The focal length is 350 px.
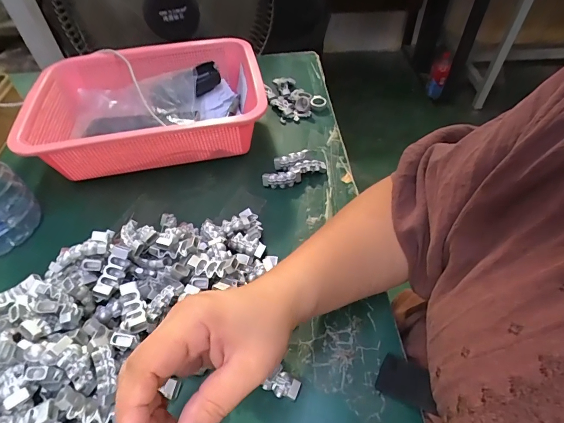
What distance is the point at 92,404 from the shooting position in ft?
0.861

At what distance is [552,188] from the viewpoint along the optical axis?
0.186 metres

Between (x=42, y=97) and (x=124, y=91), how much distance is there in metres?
0.121

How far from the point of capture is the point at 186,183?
18.30 inches

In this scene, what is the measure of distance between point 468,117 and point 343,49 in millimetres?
867

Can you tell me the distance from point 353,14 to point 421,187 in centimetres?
195.9

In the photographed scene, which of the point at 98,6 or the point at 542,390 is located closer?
the point at 542,390

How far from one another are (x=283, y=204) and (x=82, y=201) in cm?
26.0

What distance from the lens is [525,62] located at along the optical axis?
6.116 ft

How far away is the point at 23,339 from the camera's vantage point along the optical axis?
0.855 ft

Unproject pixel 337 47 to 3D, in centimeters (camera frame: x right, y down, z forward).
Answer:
(34.8, -103.0, 218.3)

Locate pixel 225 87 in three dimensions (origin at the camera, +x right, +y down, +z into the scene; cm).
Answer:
(-8.9, -19.5, 54.9)

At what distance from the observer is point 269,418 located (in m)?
0.278

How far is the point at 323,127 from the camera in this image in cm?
52.4

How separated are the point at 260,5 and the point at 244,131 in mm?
418

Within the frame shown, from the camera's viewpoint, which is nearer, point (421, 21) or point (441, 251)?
point (441, 251)

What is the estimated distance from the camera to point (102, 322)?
30.6cm

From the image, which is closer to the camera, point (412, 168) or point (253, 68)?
point (412, 168)

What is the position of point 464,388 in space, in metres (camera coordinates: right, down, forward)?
(0.107, 0.103, 0.202)

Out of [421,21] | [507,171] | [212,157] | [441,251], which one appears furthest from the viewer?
[421,21]

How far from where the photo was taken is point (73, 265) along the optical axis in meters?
0.319

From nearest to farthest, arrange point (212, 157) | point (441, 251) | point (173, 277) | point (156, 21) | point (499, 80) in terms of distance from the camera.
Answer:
point (441, 251), point (173, 277), point (212, 157), point (156, 21), point (499, 80)

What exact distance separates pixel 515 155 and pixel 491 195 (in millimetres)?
26
